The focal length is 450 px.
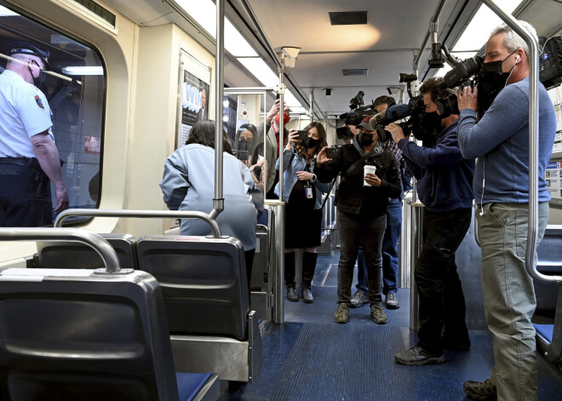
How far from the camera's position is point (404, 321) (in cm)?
381

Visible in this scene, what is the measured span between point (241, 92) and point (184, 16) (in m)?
0.81

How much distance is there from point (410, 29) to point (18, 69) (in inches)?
153

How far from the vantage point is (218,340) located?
5.75 ft

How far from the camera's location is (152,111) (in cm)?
393

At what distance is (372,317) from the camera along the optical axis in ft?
12.5

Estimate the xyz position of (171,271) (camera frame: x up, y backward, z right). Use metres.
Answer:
(-0.27, -1.69, -0.41)

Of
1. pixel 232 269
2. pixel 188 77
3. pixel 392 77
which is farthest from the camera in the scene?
pixel 392 77

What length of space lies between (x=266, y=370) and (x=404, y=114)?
178 cm

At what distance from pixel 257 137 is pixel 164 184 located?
7.42ft

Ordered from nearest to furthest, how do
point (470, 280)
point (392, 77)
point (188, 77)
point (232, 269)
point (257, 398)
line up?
1. point (232, 269)
2. point (257, 398)
3. point (470, 280)
4. point (188, 77)
5. point (392, 77)

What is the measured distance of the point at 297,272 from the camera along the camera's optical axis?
16.5 feet

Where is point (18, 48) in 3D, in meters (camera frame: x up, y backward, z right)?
(0.87, -2.56, -1.50)

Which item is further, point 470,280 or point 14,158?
point 470,280

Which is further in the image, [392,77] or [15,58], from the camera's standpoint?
[392,77]

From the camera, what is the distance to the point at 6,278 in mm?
861

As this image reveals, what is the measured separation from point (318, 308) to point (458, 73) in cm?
279

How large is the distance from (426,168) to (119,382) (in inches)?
87.5

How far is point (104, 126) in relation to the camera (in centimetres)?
367

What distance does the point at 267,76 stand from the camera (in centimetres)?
663

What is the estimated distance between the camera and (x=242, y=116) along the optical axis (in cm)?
564

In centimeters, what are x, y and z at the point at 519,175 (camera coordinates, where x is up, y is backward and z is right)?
(10, -184, 98)
